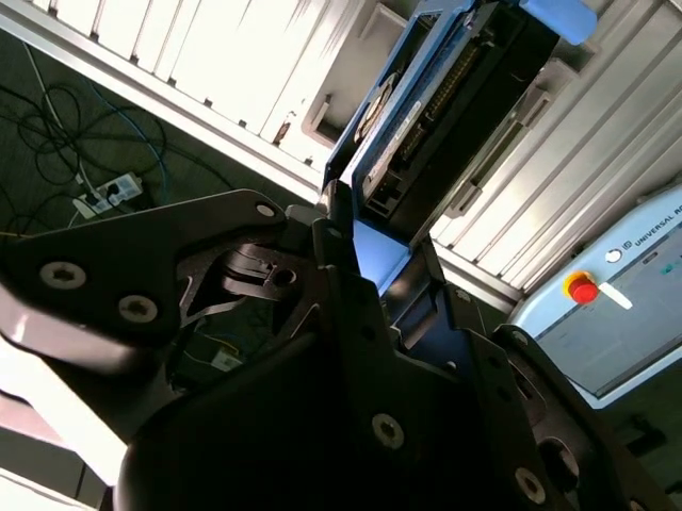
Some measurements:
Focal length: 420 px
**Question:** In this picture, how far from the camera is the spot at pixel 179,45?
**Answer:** Roughly 40.8 cm

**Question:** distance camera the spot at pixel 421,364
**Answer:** Roughly 9.2 cm

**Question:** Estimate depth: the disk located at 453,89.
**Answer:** Roughly 12.4 cm

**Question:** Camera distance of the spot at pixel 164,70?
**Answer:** Roughly 41.8 cm

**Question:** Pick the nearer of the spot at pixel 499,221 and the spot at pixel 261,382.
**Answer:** The spot at pixel 261,382

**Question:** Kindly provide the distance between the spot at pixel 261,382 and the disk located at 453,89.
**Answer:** Roughly 10.0 cm

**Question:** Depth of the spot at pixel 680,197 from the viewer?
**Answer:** Roughly 44.2 cm

